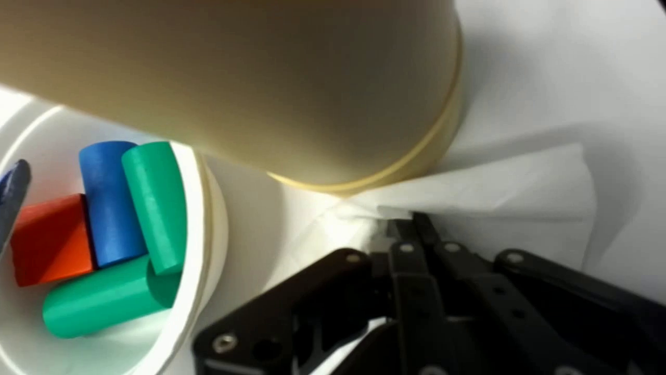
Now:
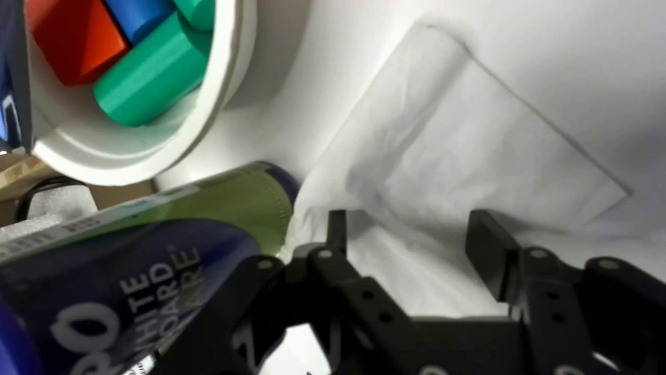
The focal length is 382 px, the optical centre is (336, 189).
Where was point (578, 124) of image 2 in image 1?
out of view
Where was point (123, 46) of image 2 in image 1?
[90, 268]
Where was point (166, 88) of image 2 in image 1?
[114, 315]
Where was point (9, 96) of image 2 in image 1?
out of view
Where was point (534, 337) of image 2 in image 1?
on the gripper
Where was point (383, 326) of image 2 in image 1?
on the gripper
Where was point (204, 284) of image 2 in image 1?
out of view
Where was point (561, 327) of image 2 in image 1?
on the gripper
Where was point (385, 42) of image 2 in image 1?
hidden
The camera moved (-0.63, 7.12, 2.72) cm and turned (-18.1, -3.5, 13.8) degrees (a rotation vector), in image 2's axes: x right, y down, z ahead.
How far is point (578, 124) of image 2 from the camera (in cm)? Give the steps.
Same point in image 1: out of view, so can't triangulate
Estimated depth: about 15.1 cm
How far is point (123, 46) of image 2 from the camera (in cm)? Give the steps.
Same point in image 1: (90, 268)
Lens distortion: small
Without the rotation = (90, 268) rotated by (18.1, 3.5, -13.8) degrees = (140, 196)
Disparity in y = 196 - 46 = 150 px
Pixels from centre = 196 - 189 = 7 px
Depth = (focal length * move down - pixels from centre * move ahead) / disparity = (382 * 7.12 - 7 * 2.72) / 150 = (2719.84 - 19.04) / 150 = 2700.8 / 150 = 18.0 cm
